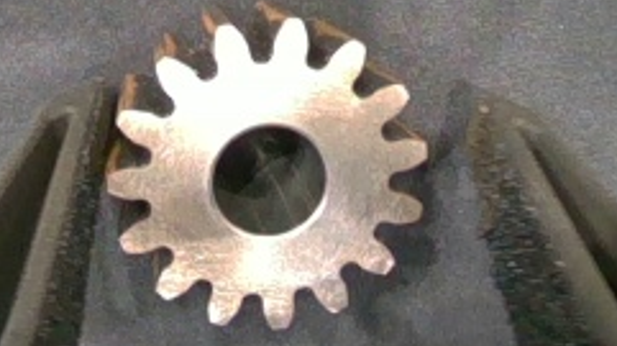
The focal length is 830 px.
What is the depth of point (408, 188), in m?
0.135
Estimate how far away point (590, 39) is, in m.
0.132
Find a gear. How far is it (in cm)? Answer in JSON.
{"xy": [316, 149], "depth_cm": 11.8}
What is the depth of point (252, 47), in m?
0.120
